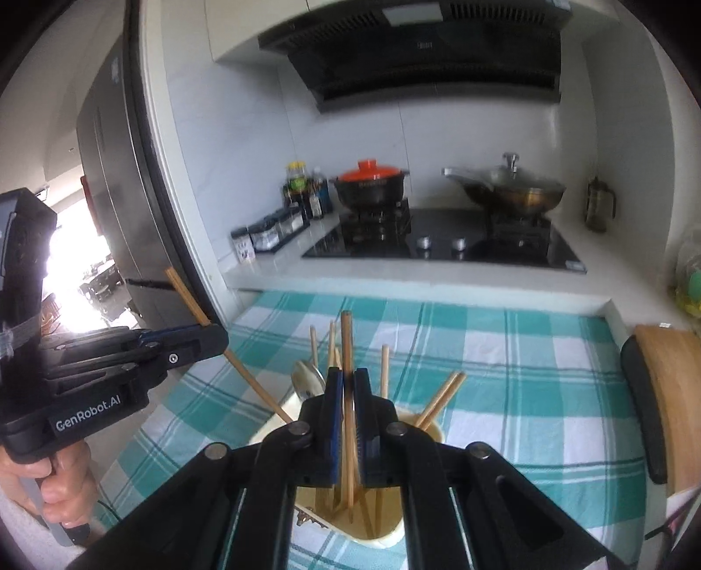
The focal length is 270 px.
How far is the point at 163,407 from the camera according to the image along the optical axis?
43.4 cm

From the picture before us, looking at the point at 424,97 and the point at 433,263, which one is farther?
the point at 424,97

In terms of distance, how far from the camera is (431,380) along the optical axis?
399mm

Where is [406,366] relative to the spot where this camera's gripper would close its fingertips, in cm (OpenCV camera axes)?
(9.9, 6.9, 30.6)

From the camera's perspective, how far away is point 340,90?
29.31 inches

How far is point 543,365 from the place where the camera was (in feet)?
1.168

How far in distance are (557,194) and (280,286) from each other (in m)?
0.773

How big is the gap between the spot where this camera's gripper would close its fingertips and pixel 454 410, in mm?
292

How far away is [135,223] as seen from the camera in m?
0.767

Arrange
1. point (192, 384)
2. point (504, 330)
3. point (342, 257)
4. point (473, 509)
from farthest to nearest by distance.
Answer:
point (342, 257), point (192, 384), point (504, 330), point (473, 509)

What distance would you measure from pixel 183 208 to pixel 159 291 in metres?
0.533

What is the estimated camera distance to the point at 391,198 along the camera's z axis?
740mm

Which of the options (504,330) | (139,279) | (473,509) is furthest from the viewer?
(139,279)

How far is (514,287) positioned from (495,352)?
14.7 cm

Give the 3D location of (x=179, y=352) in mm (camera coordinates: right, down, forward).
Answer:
(-87, 26, 120)

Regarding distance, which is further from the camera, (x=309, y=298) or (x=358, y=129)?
(x=358, y=129)

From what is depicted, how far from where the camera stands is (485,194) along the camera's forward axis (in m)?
0.551

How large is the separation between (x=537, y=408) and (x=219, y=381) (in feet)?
1.851

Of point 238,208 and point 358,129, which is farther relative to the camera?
point 358,129

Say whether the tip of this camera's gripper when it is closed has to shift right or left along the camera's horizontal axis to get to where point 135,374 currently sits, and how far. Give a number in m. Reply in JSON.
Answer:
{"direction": "left", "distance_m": 0.087}

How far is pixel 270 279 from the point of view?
70.9 cm

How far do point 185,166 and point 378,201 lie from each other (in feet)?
1.878

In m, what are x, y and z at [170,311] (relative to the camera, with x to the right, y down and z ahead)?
(-0.780, 0.036, 1.011)

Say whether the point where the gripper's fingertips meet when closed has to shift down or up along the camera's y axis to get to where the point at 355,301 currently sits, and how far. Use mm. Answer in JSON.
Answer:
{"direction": "up", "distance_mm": 42}

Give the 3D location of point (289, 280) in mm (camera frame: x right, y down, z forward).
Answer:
(-146, -58, 681)

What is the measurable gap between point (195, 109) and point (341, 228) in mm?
635

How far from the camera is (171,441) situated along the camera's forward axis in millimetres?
363
